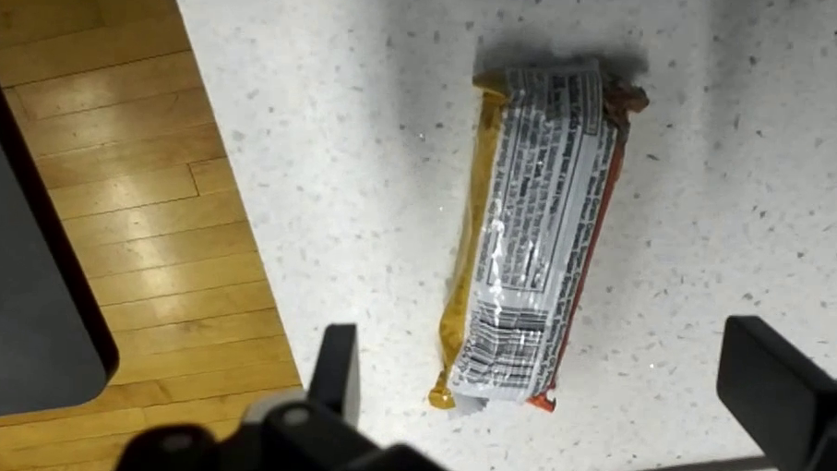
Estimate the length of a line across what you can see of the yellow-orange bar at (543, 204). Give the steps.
Physical size ≈ 11.2 cm
Opposite edges: (516, 401), (564, 60)
Size in pixels = √((564 − 516)² + (401 − 60)²) = 344 px
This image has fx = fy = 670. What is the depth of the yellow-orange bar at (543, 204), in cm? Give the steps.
Depth = focal length × physical size ÷ size in pixels = 670 × 11.2 ÷ 344 = 21.8 cm
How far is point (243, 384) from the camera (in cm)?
134.3
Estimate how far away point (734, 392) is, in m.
0.153
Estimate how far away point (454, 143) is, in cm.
21.7
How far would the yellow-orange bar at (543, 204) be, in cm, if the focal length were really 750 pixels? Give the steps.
Depth = focal length × physical size ÷ size in pixels = 750 × 11.2 ÷ 344 = 24.4 cm
